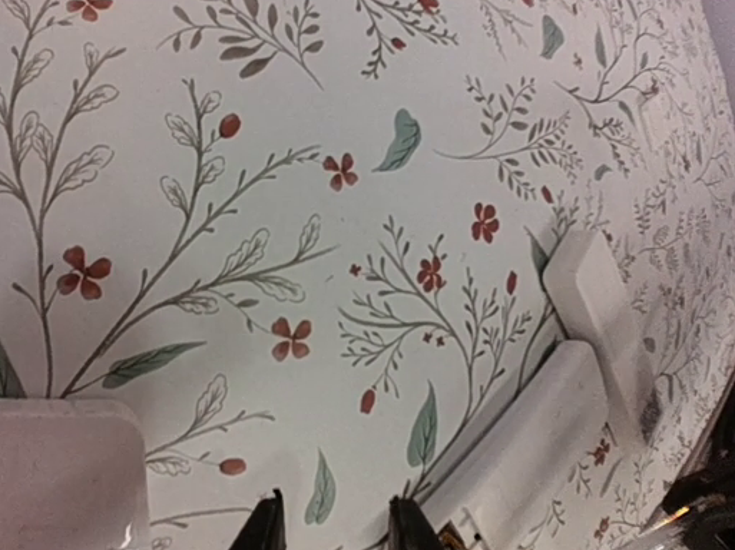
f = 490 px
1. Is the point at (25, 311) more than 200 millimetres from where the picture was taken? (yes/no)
no
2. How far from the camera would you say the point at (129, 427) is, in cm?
11.0 centimetres or so.
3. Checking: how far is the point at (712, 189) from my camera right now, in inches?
That's 15.5 inches.
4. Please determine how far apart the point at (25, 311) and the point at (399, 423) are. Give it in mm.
My estimate is 124 millimetres.
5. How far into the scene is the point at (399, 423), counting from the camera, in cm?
Its depth is about 16.6 centimetres.
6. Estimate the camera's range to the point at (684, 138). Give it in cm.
Depth: 34.4 centimetres.
